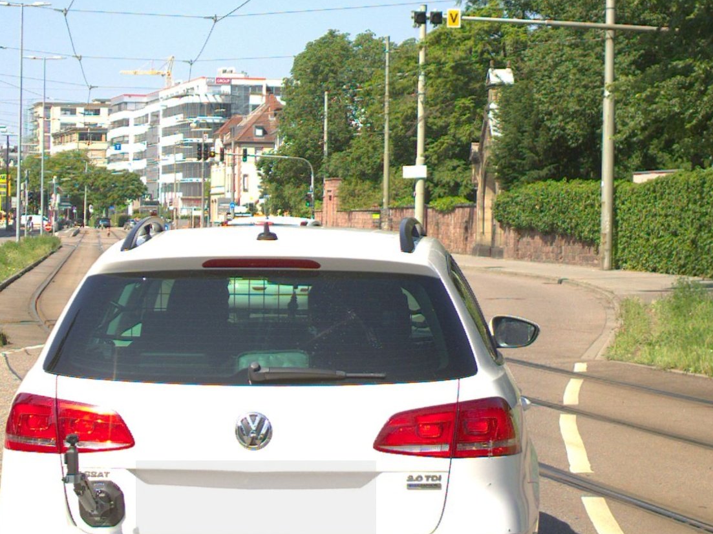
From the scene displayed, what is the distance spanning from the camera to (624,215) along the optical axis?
59.2m

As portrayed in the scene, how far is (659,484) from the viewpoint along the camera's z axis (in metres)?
12.5

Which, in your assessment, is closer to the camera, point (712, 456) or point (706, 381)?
point (712, 456)

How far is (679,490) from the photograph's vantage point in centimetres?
1203

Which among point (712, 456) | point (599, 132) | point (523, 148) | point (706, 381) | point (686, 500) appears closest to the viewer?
point (686, 500)

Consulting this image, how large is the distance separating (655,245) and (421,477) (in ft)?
177

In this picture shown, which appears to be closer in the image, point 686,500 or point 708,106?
point 686,500

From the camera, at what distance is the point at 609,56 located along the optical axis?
70.7m

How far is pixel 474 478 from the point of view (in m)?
6.22

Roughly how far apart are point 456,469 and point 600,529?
4.69 m

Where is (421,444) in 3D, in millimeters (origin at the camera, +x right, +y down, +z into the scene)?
(178, 487, 6139)

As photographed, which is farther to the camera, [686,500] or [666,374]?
[666,374]

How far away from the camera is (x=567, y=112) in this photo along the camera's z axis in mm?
74315

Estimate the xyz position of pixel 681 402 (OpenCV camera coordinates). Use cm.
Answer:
(260, 108, 1791)

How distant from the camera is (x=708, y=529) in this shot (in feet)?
34.5

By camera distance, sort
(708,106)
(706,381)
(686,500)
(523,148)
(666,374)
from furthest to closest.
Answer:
(523,148) > (708,106) > (666,374) > (706,381) > (686,500)

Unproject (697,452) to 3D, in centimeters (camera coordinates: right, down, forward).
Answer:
(213, 115, 1395)

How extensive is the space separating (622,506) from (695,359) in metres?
10.5

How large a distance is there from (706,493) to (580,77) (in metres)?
62.5

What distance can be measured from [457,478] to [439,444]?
11cm

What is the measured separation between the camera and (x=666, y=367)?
73.0ft

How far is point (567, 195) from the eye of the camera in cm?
6958

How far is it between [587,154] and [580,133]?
57.5 inches
